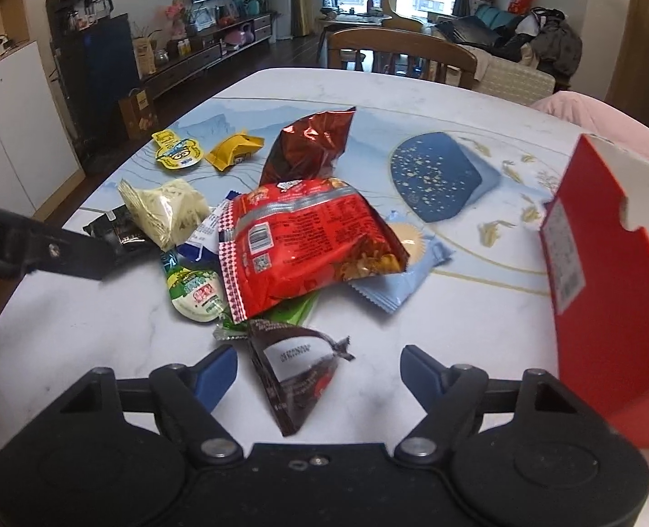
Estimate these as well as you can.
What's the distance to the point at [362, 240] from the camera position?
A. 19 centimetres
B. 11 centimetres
A
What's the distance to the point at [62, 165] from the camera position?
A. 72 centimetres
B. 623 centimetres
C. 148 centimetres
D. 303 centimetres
C
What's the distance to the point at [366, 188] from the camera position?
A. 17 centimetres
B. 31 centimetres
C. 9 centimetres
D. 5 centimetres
B
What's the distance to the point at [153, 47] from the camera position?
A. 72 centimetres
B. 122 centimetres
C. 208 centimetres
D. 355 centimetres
C
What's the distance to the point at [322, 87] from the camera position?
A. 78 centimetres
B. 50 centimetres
B
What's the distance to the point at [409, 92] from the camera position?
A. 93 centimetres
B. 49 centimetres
B
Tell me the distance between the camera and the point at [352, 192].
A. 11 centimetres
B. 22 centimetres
B
